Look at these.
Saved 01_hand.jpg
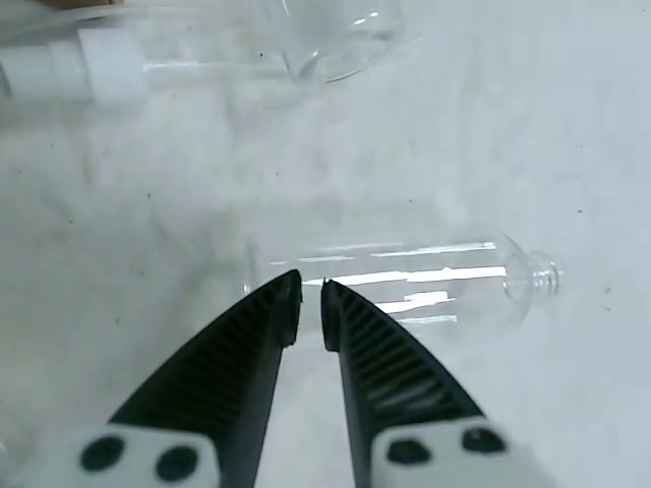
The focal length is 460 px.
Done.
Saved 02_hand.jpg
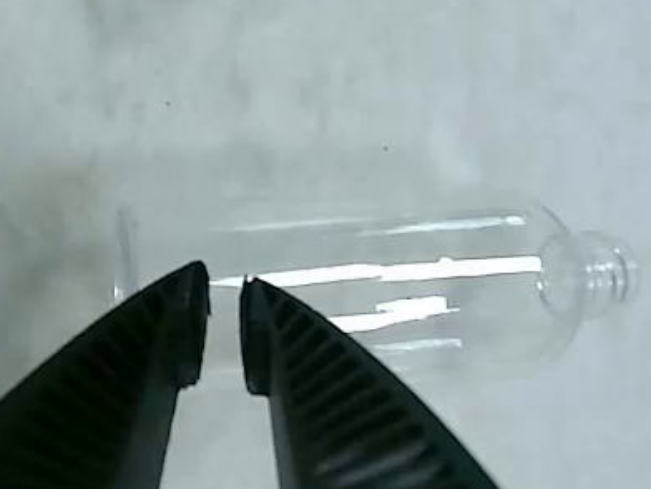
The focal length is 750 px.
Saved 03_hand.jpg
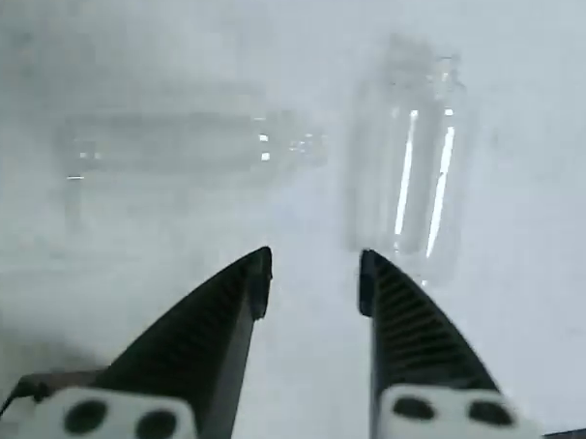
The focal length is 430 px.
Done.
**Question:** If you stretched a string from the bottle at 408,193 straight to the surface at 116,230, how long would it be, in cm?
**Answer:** ~15.3 cm

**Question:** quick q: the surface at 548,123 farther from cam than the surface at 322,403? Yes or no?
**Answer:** no

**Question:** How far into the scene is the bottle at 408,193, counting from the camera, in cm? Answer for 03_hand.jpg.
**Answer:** About 23.1 cm from the camera.

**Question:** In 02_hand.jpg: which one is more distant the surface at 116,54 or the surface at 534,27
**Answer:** The surface at 534,27 sits farther back.

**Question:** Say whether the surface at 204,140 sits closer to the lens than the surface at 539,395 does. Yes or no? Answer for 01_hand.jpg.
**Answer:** yes

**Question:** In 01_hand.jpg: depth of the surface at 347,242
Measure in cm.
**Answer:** Looks like 18.4 cm.

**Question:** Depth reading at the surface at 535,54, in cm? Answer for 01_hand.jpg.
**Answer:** I'd say 21.2 cm.

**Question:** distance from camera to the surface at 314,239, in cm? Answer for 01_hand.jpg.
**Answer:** I'd estimate 18.1 cm.

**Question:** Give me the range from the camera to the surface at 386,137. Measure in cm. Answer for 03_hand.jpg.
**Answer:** Somewhere near 22.2 cm.

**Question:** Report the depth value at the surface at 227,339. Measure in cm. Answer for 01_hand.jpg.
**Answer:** The surface at 227,339 sits about 11.1 cm away.

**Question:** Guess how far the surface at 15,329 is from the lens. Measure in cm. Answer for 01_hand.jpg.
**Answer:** Maybe 15.2 cm.

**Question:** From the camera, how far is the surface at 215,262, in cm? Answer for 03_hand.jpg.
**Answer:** Close to 23.5 cm.

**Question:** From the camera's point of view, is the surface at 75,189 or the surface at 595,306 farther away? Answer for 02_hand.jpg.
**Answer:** That's the surface at 595,306.

